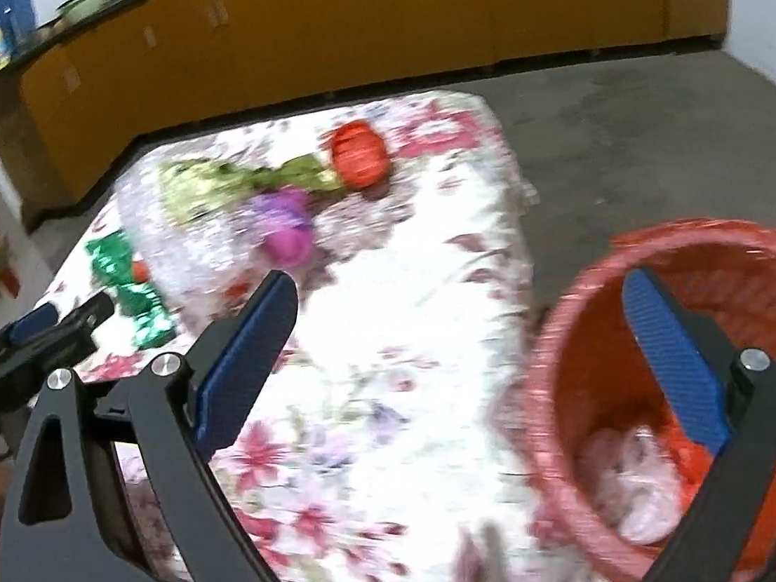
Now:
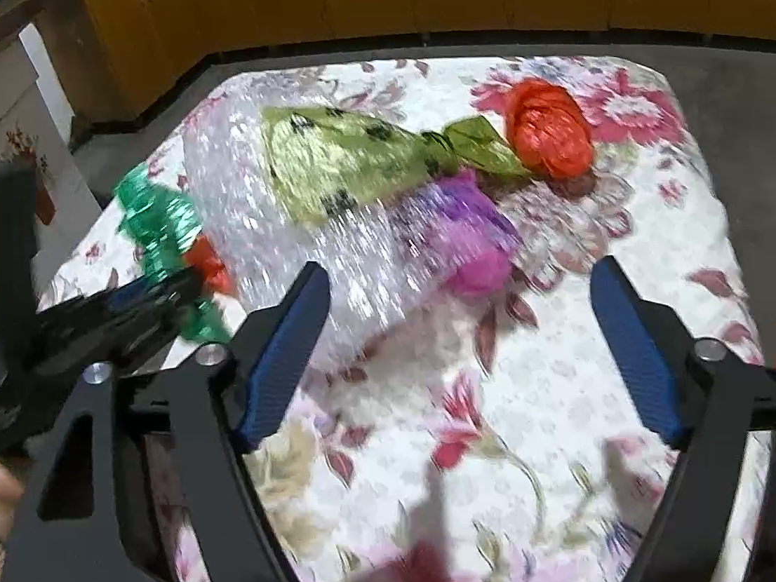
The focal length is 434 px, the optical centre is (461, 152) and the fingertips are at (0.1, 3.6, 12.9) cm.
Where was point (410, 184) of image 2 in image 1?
[242, 197]
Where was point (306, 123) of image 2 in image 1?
[183, 169]
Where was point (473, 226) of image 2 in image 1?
[276, 217]
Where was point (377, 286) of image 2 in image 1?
[221, 257]
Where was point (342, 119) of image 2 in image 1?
[206, 164]
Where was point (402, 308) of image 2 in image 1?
[236, 270]
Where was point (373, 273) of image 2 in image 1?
[219, 250]
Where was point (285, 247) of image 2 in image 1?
[175, 241]
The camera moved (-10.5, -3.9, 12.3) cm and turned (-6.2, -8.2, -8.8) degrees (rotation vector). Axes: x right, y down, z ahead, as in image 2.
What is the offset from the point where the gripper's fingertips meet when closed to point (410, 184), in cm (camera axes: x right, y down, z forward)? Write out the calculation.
Match in image 1: (242, 197)
Lens distortion: too large to triangulate
Depth ≈ 21.7 cm
Right of the camera = (x - centre x) × depth / focal length = (410 - 461) × 21.7 / 434 = -2.6 cm
Down from the camera = (y - centre y) × depth / focal length = (184 - 152) × 21.7 / 434 = 1.6 cm
Offset = (right, down, depth) - fingertips = (-2.6, 1.6, 21.7) - (0.1, 3.6, 12.9) = (-2.7, -2.0, 8.8) cm
Between the fingers? no
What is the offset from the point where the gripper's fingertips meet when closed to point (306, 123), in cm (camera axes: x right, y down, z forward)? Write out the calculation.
Match in image 1: (183, 169)
Lens distortion: too large to triangulate
Depth ≈ 22.6 cm
Right of the camera ≈ -8.4 cm
Down from the camera ≈ -1.5 cm
Offset = (right, down, depth) - fingertips = (-8.4, -1.5, 22.6) - (0.1, 3.6, 12.9) = (-8.5, -5.1, 9.7) cm
Between the fingers? no
